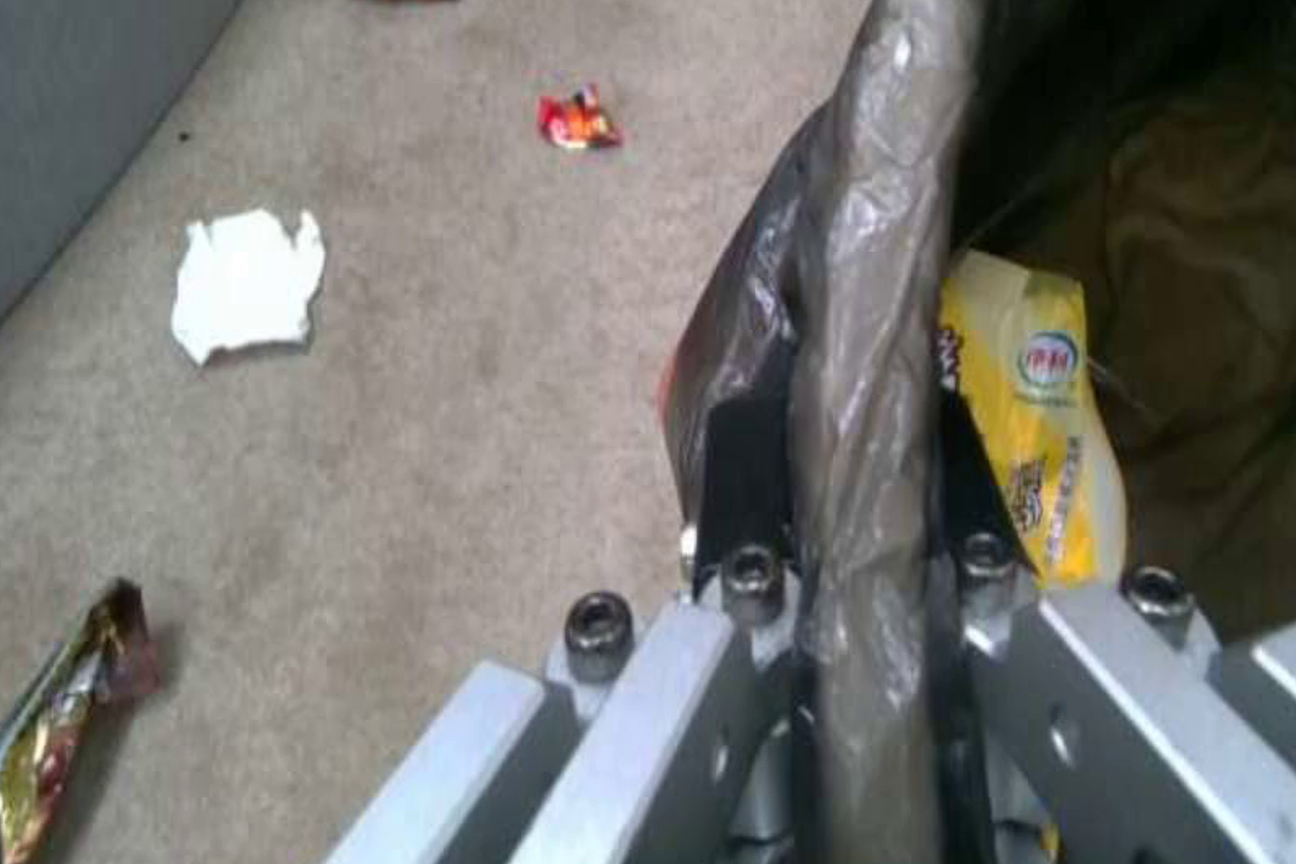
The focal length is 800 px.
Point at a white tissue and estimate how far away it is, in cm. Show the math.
Location: (249, 283)
Edge pixels: (234, 214), (259, 348)
Apparent size = √((259 − 234)² + (348 − 214)²) = 136 px
Real size ≈ 9.3 cm
Distance from the camera = focal length × real size ÷ apparent size = 800 × 9.3 ÷ 136 = 54.7 cm
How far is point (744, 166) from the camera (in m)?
0.696
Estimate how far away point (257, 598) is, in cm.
46.4
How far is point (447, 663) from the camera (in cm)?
45.3
